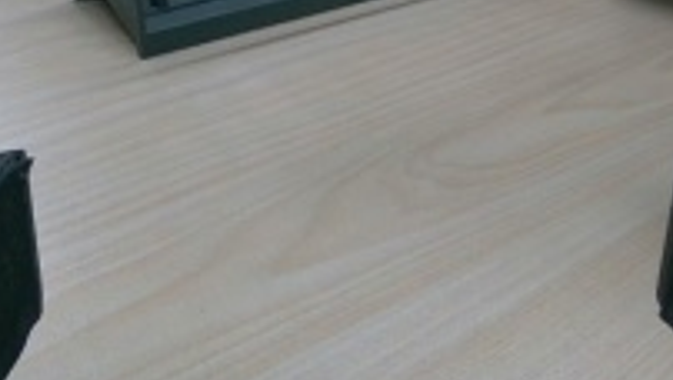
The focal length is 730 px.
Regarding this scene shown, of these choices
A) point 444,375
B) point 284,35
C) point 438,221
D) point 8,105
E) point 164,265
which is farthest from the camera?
point 284,35

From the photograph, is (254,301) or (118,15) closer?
(254,301)

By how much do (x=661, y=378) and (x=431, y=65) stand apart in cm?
19.2

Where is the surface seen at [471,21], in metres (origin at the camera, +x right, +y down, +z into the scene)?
(0.075, -0.094, 0.402)

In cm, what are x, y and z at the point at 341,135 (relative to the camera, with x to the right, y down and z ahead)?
(0.2, -2.3, 29.6)

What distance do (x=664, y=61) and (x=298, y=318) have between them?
0.259 m

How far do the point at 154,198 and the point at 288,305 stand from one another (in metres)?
0.069

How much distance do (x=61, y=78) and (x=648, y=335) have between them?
0.846 feet

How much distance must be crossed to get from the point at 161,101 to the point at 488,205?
0.474ft

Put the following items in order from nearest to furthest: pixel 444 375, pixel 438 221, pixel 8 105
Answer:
1. pixel 444 375
2. pixel 438 221
3. pixel 8 105

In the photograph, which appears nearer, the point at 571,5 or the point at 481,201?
the point at 481,201

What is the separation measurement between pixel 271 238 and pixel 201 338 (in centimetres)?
4.8

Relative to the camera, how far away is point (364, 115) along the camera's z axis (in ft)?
1.019

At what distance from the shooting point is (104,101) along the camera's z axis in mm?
307

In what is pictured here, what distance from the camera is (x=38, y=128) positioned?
287 millimetres

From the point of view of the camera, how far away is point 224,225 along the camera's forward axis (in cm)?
24.5

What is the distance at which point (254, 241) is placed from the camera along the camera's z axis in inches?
9.40

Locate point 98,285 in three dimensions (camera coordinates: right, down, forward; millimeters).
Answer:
(-72, 29, 218)

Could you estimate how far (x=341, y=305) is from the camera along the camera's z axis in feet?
0.716

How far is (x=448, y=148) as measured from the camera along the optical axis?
29.3cm

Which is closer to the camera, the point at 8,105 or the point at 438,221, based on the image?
the point at 438,221

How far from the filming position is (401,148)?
29.1 centimetres

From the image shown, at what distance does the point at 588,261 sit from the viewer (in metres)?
0.241
